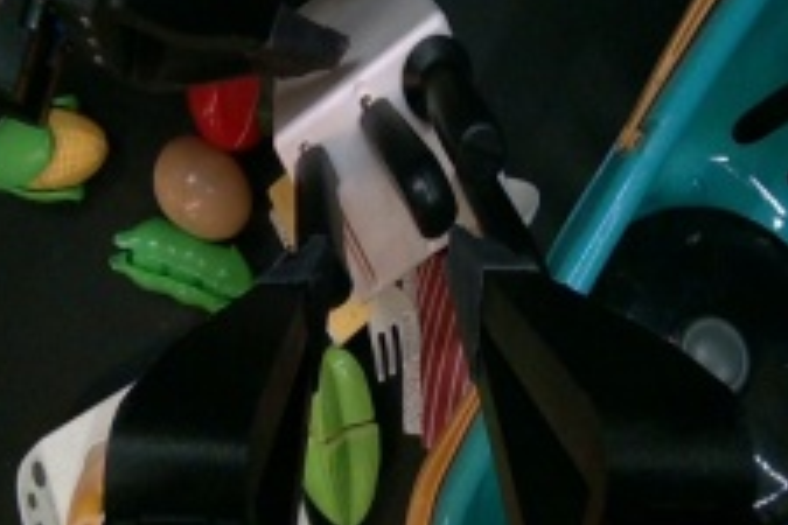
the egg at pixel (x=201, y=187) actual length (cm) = 5
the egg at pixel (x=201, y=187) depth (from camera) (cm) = 29
